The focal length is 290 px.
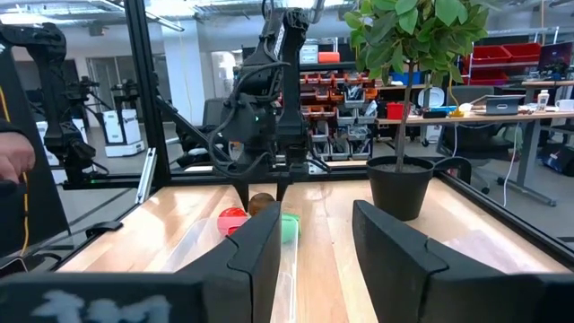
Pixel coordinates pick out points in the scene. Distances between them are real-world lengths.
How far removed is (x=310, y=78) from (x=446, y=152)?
1.613m

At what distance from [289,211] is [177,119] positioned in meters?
0.373

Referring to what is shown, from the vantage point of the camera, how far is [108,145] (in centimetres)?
429.7

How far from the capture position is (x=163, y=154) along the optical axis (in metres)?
0.754

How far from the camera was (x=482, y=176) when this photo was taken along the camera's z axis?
299.0cm

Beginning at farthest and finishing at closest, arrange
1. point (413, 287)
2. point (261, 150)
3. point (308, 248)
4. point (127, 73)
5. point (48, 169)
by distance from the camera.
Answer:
1. point (127, 73)
2. point (48, 169)
3. point (261, 150)
4. point (308, 248)
5. point (413, 287)

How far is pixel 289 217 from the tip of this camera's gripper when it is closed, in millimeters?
377

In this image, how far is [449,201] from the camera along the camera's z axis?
592 mm

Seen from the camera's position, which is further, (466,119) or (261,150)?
(466,119)

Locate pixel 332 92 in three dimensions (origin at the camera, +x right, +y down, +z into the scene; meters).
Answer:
(0.338, -0.535, 2.231)

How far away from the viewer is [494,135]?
8.852 feet

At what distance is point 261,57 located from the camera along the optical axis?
51.9 cm

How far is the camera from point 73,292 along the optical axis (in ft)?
0.114

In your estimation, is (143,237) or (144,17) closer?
(143,237)

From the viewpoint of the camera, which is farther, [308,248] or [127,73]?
[127,73]

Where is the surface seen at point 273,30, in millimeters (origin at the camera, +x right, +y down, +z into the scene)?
(-28, -253, 557)

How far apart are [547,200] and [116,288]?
316.3 cm

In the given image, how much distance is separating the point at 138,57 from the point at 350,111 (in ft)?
5.869

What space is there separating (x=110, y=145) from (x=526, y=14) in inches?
258.02

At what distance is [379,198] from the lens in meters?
0.535

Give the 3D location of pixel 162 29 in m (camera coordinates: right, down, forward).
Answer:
(-2.105, -2.232, 4.819)

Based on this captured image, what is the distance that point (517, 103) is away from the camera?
2.199 m

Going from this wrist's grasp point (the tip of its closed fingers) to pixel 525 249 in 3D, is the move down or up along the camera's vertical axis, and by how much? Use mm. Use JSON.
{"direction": "down", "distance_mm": 109}

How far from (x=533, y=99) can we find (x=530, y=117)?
1.001 meters

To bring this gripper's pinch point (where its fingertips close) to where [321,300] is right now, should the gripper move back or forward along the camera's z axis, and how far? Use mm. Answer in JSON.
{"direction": "forward", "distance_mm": 237}

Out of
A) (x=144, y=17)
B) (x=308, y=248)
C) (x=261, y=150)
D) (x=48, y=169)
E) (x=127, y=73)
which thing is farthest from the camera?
(x=127, y=73)

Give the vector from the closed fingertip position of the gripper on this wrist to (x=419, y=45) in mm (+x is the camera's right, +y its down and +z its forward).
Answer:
(167, -177, 280)
